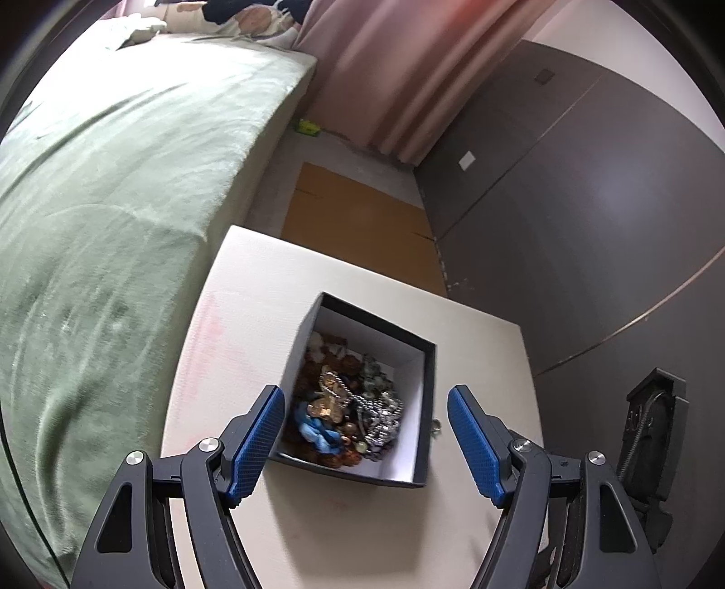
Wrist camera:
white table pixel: (281, 290)
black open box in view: yes
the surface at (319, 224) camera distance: 0.957 m
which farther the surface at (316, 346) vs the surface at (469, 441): the surface at (316, 346)
